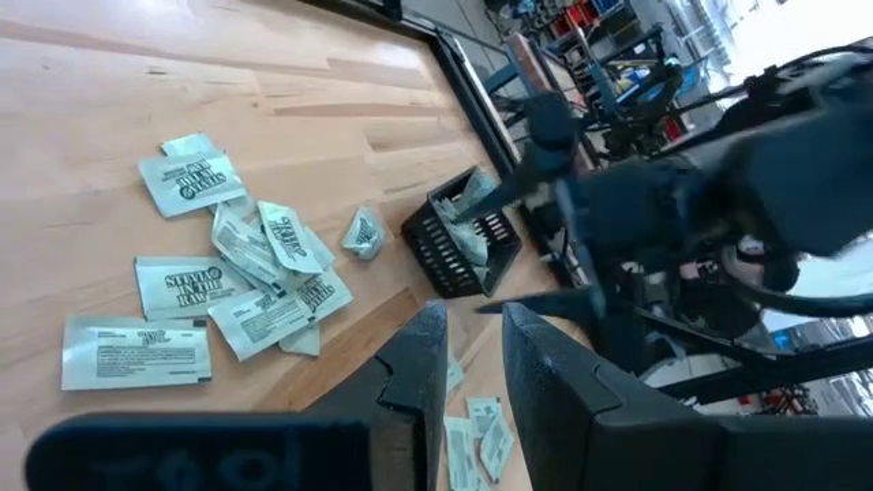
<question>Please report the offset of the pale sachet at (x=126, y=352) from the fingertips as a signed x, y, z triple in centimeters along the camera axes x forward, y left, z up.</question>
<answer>(9.8, 15.9, -3.0)</answer>
